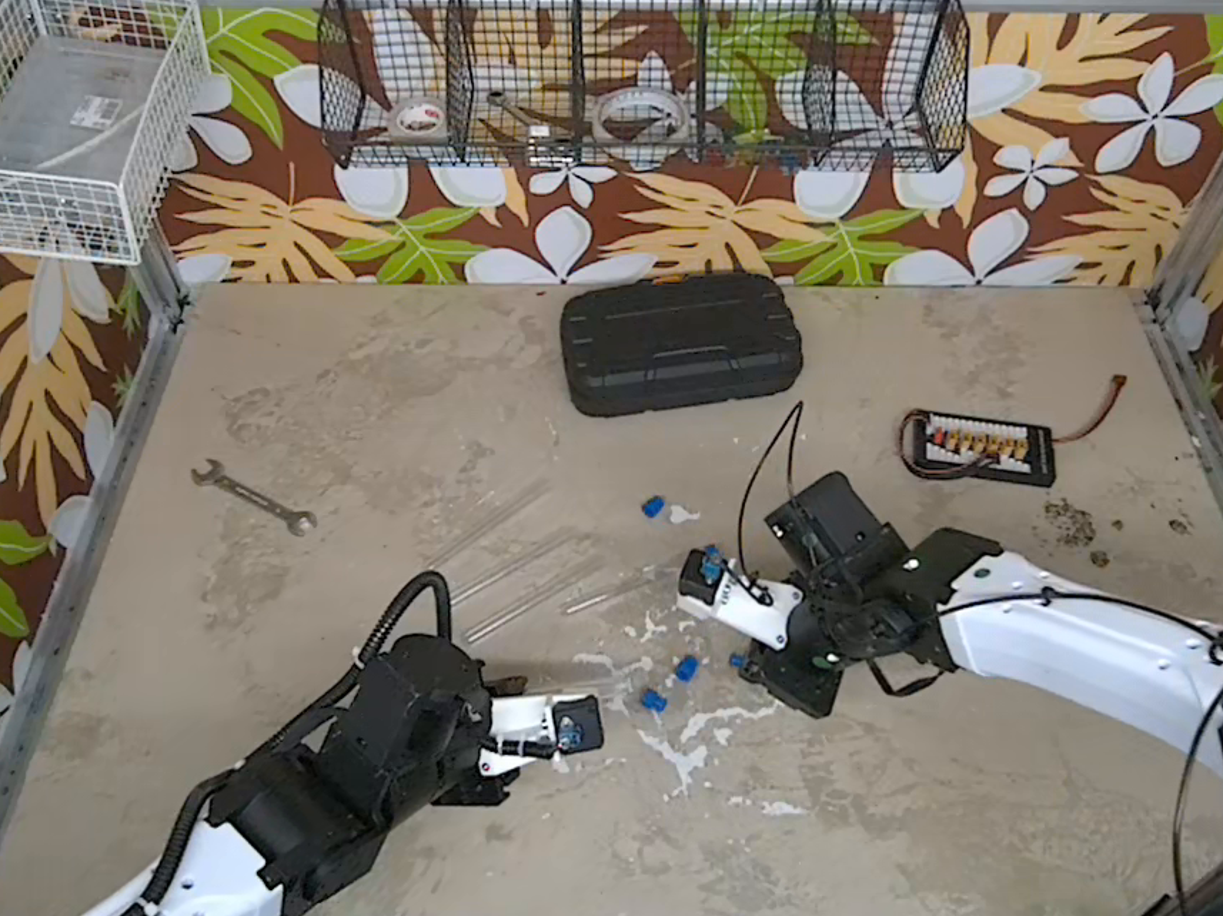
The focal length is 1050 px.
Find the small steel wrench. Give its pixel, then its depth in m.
(213, 472), 1.076 m
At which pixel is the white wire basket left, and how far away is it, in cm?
(49, 110), 87.0 cm
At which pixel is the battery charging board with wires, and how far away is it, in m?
(936, 441), 1.079 m
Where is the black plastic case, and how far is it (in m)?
(662, 341), 1.102 m
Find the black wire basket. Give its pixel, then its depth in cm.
(513, 53), 101.8 cm
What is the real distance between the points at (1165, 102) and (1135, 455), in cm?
36.5
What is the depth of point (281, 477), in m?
1.073
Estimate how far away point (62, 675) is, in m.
0.958
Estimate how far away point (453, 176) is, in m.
1.152
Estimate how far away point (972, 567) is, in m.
0.634
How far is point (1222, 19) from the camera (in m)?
0.999
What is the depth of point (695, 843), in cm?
84.6
